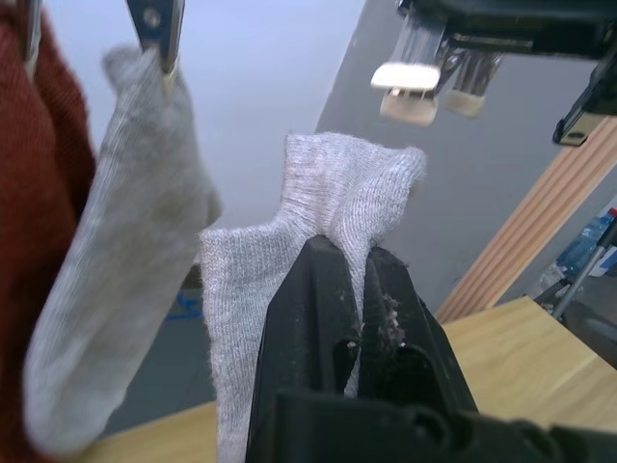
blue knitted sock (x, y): no blue knitted sock in view
grey sock position in the image: (x=318, y=204)
the spot at pixel (x=593, y=411) depth: 0.36 metres
